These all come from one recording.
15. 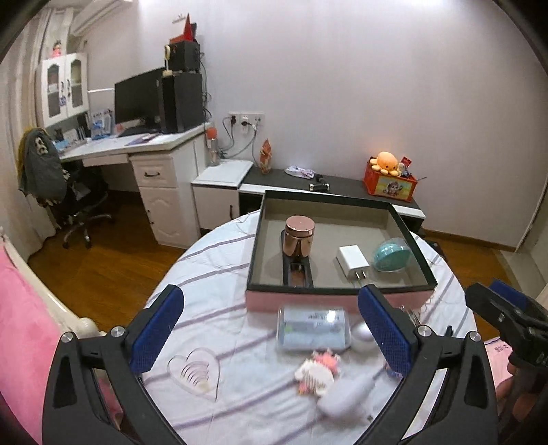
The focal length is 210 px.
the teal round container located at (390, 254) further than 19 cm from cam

yes

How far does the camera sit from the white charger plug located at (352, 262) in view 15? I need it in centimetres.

It's roughly 31.5 cm from the lens.

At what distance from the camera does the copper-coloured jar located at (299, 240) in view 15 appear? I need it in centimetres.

Maybe 31.6 cm.

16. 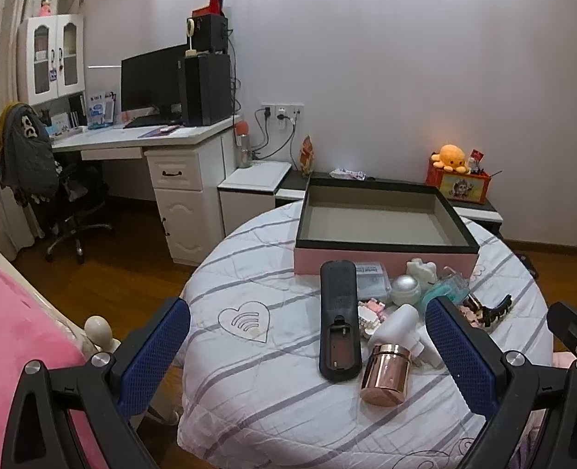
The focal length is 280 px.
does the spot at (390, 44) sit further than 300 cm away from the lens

no

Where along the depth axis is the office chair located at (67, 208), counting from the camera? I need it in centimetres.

141.0 cm.

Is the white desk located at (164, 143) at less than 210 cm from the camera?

yes

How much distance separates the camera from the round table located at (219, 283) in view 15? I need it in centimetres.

Roughly 30.5 cm.

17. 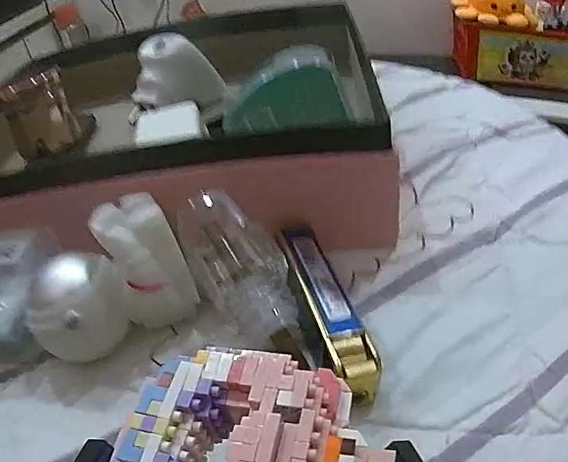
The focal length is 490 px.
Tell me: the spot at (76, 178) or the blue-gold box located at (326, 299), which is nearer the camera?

The blue-gold box located at (326, 299) is nearer the lens.

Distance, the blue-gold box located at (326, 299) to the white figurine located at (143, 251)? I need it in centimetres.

About 6.6 cm apart.

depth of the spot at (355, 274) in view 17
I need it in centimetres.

That's 20.3 cm.

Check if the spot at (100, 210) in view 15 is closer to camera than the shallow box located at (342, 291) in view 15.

no

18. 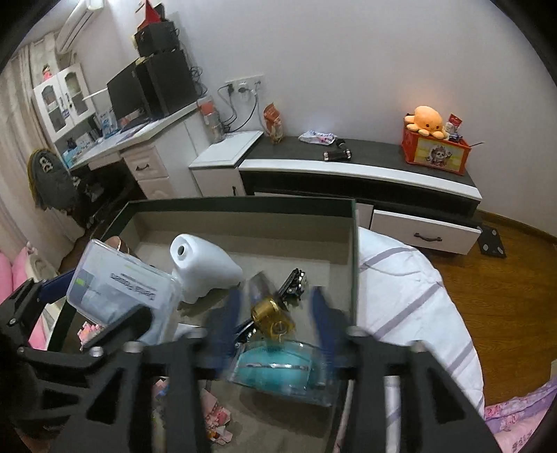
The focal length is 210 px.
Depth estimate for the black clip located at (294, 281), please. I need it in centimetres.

Roughly 18.0 cm.

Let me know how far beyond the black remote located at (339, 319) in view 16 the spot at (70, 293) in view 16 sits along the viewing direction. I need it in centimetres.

Just about 97.6 cm.

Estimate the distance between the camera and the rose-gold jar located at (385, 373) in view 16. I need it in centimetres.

Looks like 23.4 cm.

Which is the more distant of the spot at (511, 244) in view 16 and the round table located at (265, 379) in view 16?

The spot at (511, 244) in view 16 is further away.

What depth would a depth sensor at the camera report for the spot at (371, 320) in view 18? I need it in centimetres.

Around 15.3 cm.

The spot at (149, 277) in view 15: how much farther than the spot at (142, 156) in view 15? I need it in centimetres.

Around 17.3 cm, I think.

